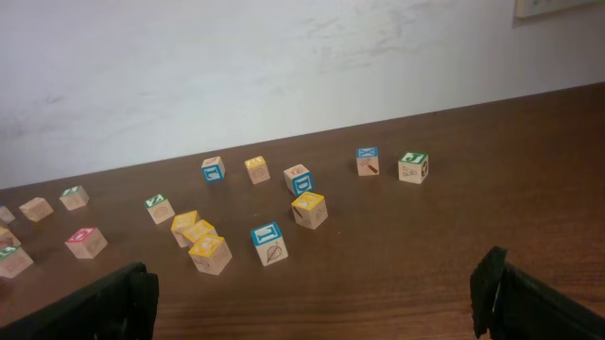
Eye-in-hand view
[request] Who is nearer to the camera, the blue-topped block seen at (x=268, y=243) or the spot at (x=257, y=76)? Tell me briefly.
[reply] The blue-topped block seen at (x=268, y=243), it seems.
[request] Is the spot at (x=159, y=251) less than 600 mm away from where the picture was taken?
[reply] Yes.
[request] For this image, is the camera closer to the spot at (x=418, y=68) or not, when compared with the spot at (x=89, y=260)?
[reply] No.
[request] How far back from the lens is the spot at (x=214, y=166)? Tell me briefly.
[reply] About 525 mm.
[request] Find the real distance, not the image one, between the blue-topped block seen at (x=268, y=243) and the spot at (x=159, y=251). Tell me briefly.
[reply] Roughly 172 mm in a straight line.
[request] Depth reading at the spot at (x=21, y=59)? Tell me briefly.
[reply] 578 mm from the camera.
